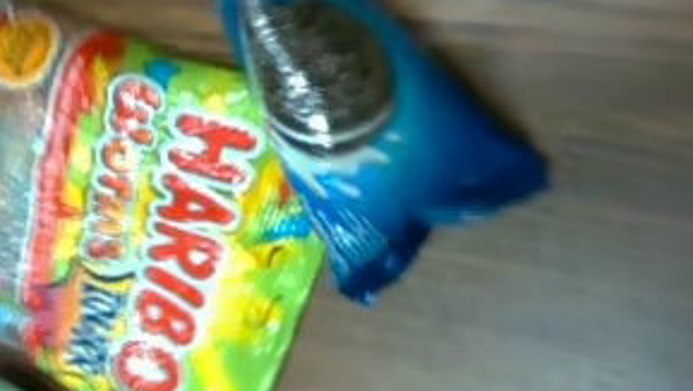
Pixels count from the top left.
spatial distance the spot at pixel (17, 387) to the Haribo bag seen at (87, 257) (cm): 10.2
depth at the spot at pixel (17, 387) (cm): 30.5
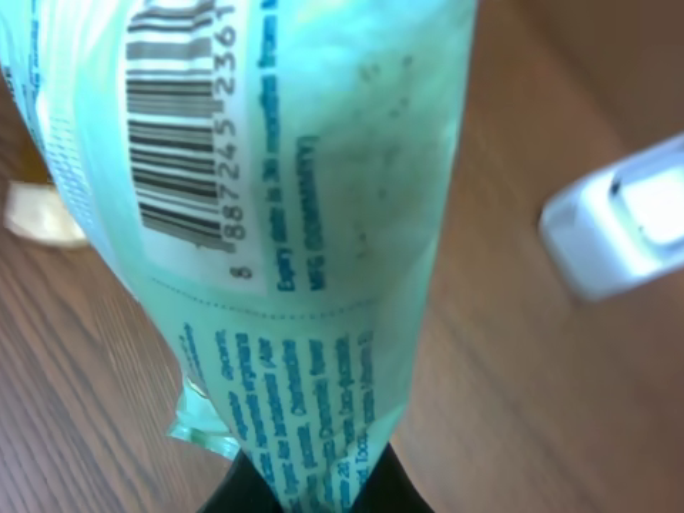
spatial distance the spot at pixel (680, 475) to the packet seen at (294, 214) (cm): 46.3
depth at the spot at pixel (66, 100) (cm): 6.6
